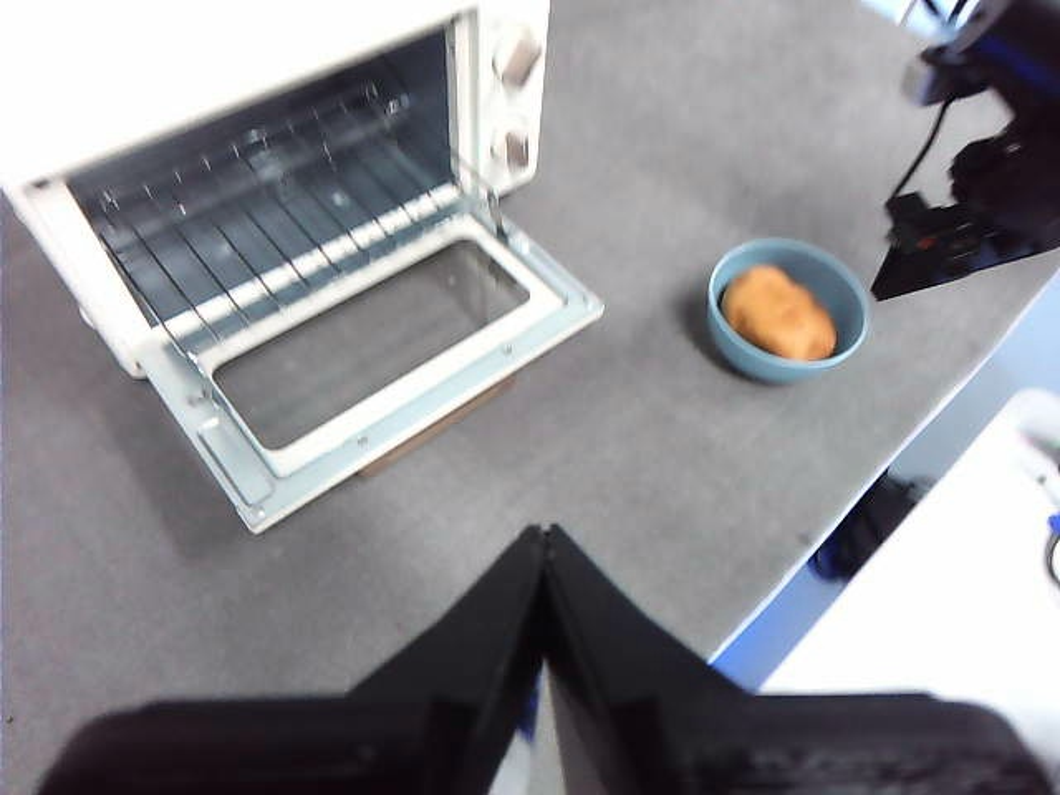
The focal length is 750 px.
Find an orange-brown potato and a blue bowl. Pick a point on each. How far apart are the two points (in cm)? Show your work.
Orange-brown potato: at (770, 310), depth ~ 55.5 cm
Blue bowl: at (812, 265), depth ~ 59.3 cm
Gap across the image ~ 5.9 cm
Depth gap = 59.3 - 55.5 = 3.8 cm
Straight-line distance = sqrt(gap across the image**2 + depth gap**2) = sqrt(5.9**2 + 3.8**2) = 7.0 cm
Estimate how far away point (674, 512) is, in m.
0.53
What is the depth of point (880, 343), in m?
0.62
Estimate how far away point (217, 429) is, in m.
0.48
